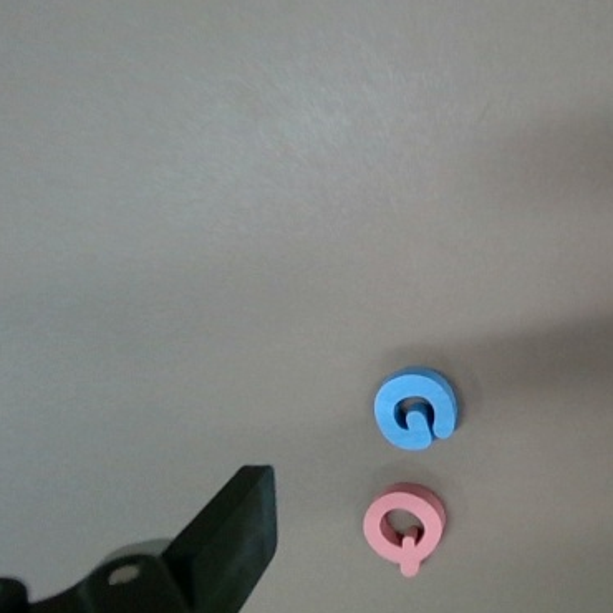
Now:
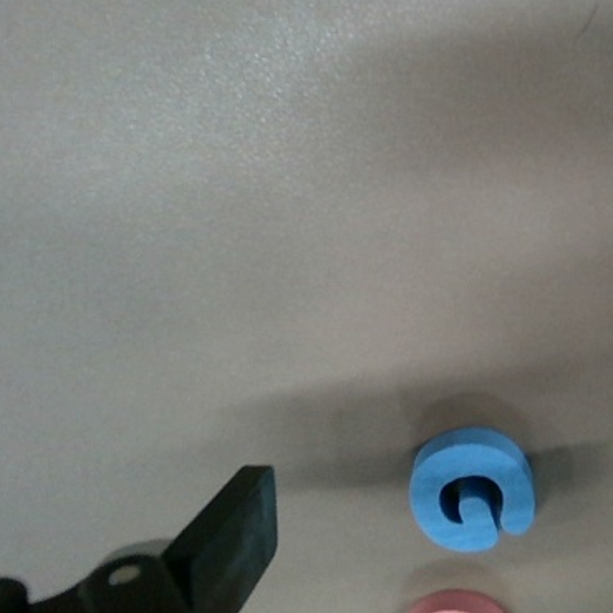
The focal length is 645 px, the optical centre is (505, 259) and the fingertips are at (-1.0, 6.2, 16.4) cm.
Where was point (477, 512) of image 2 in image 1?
[418, 422]
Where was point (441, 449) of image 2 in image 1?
[395, 377]
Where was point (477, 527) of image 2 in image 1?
[418, 432]
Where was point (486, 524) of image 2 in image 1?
[423, 430]
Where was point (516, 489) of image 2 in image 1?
[442, 407]
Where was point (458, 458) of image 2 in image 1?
[406, 384]
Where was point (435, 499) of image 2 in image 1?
[390, 411]
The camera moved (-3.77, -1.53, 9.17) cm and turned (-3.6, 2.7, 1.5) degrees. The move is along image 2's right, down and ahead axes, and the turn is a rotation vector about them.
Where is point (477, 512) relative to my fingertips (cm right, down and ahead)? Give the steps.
Same point in image 1: (418, 422)
Lens distortion: small
Without the rotation = (418, 422) rotated by (3.6, -2.7, -1.5) degrees = (392, 383)
Parallax in y = 383 - 512 = -129 px
Pixels from centre = 383 - 259 = 124 px
Depth = (focal length × move down - pixels from centre × move ahead) / parallax = (645 × (-1.53) - 124 × 9.17) / (-129) = (-986.85 - 1137.08) / (-129) = -2123.93 / (-129) = 16.5 cm
Right of the camera = (x - centre x) × depth / focal length = (477 - 505) × 16.5 / 645 = -0.7 cm
Down from the camera = (y - centre y) × depth / focal length = (512 - 259) × 16.5 / 645 = 6.5 cm
From the fingertips = (right, down, depth) - fingertips = (-0.7, 6.5, 16.5) - (-1.0, 6.2, 16.4) = (0.3, 0.3, 0.1) cm
Between the fingers? yes
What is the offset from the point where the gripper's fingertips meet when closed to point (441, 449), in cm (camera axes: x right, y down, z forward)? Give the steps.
Same point in image 1: (395, 377)
Lens distortion: small
Without the rotation = (395, 377) rotated by (3.6, -2.7, -1.5) degrees = (367, 340)
Parallax in y = 340 - 449 = -109 px
Pixels from centre = 340 - 259 = 81 px
Depth = (focal length × move down - pixels from centre × move ahead) / parallax = (645 × (-1.53) - 81 × 9.17) / (-109) = (-986.85 - 742.77) / (-109) = -1729.62 / (-109) = 15.9 cm
Right of the camera = (x - centre x) × depth / focal length = (441 - 505) × 15.9 / 645 = -1.6 cm
Down from the camera = (y - centre y) × depth / focal length = (449 - 259) × 15.9 / 645 = 4.7 cm
From the fingertips = (right, down, depth) - fingertips = (-1.6, 4.7, 15.9) - (-1.0, 6.2, 16.4) = (-0.6, -1.5, -0.5) cm
Between the fingers? maybe
